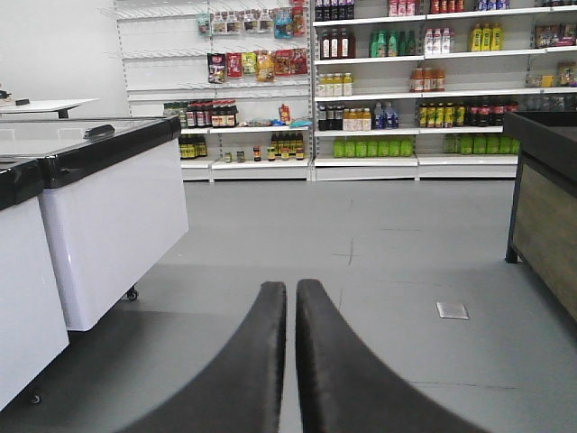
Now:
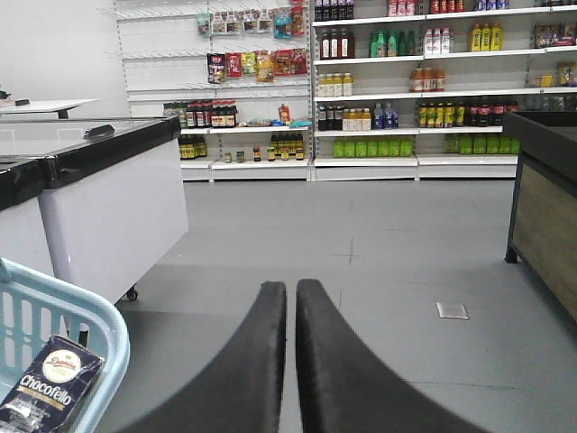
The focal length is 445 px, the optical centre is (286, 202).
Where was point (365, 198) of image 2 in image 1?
[365, 198]
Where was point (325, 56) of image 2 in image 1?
[326, 56]
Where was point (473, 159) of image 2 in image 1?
[474, 159]
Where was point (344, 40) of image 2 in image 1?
[345, 40]
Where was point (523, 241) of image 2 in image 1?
[523, 241]
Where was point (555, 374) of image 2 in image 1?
[556, 375]
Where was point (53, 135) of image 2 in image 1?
[53, 135]
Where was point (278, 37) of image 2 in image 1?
[278, 37]
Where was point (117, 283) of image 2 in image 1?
[117, 283]
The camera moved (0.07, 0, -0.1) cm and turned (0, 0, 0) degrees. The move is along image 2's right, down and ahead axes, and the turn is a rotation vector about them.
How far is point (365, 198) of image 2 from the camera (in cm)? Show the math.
Match in image 1: (365, 198)
Lens distortion: small
Without the rotation = (365, 198) rotated by (0, 0, 0) degrees = (365, 198)
Disparity in x = 365 − 365 = 0 px, too small to triangulate
Depth by eye ≈ 338.2 cm
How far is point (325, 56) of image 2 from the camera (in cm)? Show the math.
Match in image 1: (326, 56)
Lens distortion: small
Without the rotation = (326, 56) rotated by (0, 0, 0) degrees = (326, 56)
Disparity in x = 326 − 325 = 1 px, too small to triangulate
Depth by eye ≈ 370.8 cm
